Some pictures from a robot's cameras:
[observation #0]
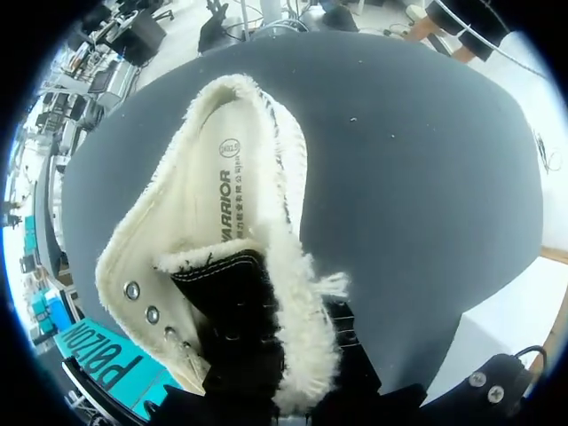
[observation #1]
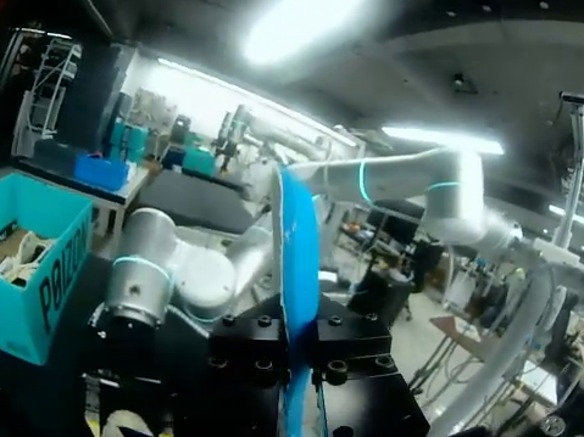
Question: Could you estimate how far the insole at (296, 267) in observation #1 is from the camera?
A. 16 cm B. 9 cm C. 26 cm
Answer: B

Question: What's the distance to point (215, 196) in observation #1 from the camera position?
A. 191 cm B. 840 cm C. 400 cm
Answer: A

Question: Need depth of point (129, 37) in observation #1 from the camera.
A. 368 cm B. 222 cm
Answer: A

